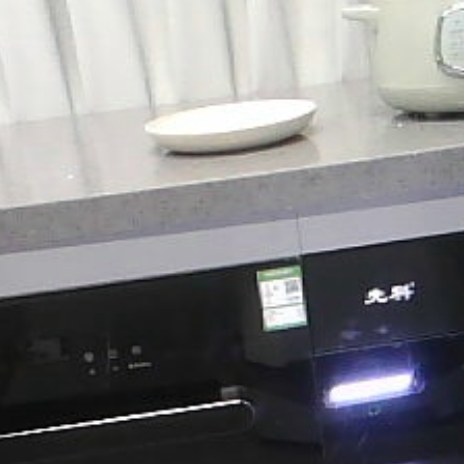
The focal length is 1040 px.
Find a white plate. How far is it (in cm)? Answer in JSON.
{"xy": [185, 129], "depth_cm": 119.0}
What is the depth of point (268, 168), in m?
1.011
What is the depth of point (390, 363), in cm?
109.0
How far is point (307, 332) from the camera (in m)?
1.069
